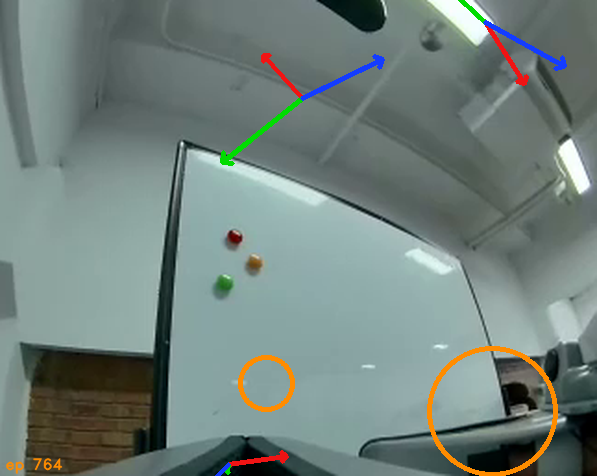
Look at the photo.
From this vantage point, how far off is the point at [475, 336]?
89.3 cm
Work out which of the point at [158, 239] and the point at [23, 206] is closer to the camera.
The point at [23, 206]
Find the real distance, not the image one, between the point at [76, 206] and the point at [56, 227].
15.3 cm
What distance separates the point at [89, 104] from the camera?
139.0 cm
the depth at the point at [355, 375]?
47.5 cm
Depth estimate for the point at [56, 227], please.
94.1 cm
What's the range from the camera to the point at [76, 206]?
105.2 cm
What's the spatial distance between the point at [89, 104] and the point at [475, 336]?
225.3 cm
